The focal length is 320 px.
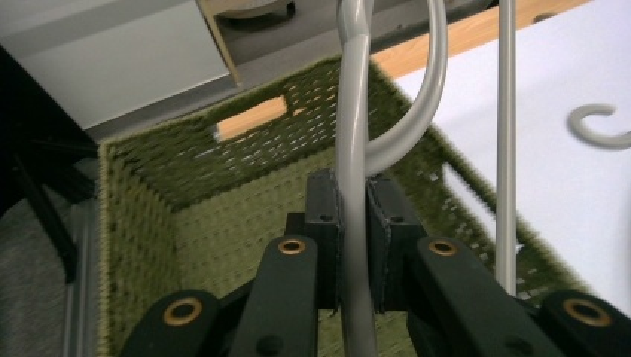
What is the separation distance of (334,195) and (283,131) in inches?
10.72

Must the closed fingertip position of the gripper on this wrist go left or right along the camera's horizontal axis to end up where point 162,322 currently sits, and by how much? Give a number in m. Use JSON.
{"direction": "left", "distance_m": 0.037}

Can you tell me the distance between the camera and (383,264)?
0.079 metres

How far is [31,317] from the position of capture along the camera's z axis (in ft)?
3.285

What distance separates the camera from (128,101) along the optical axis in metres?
1.298

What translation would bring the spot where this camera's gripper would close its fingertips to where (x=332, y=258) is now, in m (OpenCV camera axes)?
(-0.006, 0.013, -0.033)

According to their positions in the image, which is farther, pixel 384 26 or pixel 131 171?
pixel 384 26

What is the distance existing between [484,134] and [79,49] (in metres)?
1.288

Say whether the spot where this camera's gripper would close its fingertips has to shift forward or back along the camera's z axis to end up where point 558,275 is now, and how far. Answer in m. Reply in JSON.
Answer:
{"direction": "forward", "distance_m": 0.061}

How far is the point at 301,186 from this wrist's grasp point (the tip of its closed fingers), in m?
0.249

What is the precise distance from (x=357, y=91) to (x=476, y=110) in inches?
14.17

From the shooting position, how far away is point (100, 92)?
1.220 m

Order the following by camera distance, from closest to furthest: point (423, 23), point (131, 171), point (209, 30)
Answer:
point (131, 171) < point (209, 30) < point (423, 23)

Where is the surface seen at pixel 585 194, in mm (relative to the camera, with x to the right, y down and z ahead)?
(265, 16, 312)

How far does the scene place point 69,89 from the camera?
1.160 m

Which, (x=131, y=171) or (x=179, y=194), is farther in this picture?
(x=179, y=194)

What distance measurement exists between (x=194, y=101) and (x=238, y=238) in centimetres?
125.3

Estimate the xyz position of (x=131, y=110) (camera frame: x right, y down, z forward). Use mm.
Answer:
(-771, -283, 1353)

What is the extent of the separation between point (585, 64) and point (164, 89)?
4.442 feet

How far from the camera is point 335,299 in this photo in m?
0.080

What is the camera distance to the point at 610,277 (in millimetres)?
267

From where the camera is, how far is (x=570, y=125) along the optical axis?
1.179 feet

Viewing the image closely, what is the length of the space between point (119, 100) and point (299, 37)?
2.844ft

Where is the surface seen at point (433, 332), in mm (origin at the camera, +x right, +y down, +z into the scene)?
(25, 32, 66)

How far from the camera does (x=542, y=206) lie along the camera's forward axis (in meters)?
0.311

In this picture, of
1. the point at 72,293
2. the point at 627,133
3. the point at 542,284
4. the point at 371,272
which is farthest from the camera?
the point at 72,293

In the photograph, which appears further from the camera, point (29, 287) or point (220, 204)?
point (29, 287)
